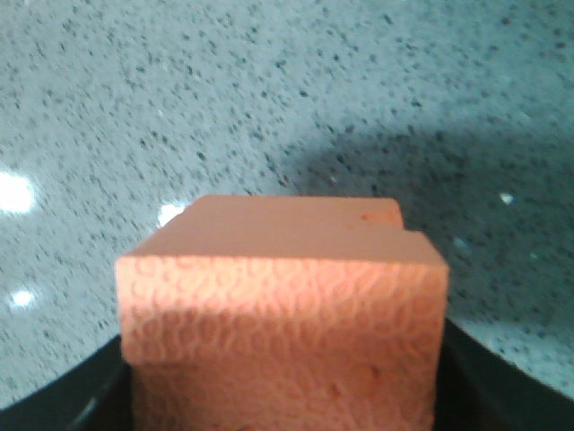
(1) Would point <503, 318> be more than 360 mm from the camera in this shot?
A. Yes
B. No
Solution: B
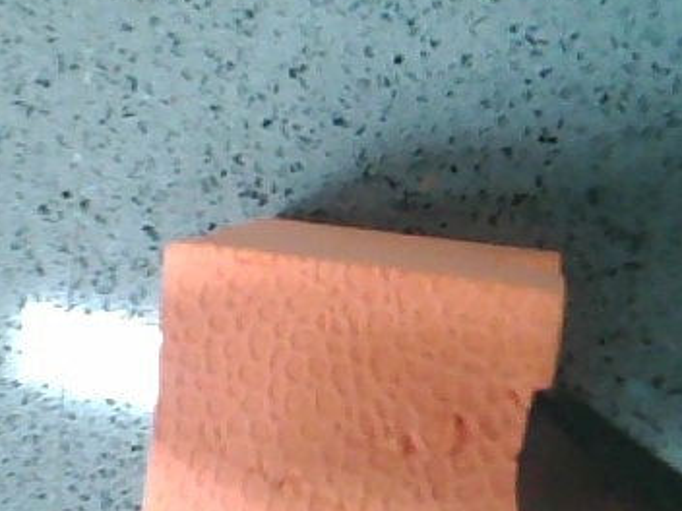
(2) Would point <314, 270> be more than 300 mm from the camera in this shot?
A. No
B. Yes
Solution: A
